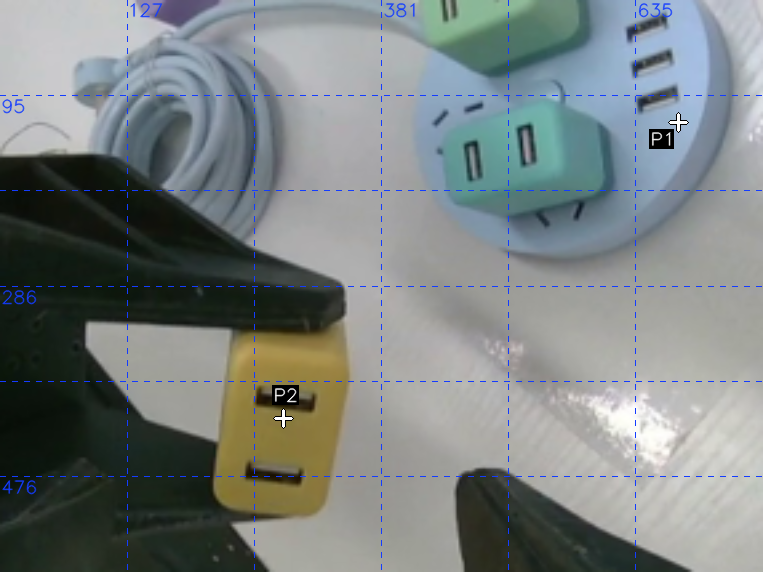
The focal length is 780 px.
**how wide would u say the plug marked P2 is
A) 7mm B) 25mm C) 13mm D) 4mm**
B) 25mm

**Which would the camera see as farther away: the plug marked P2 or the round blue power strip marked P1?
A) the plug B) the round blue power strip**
B) the round blue power strip

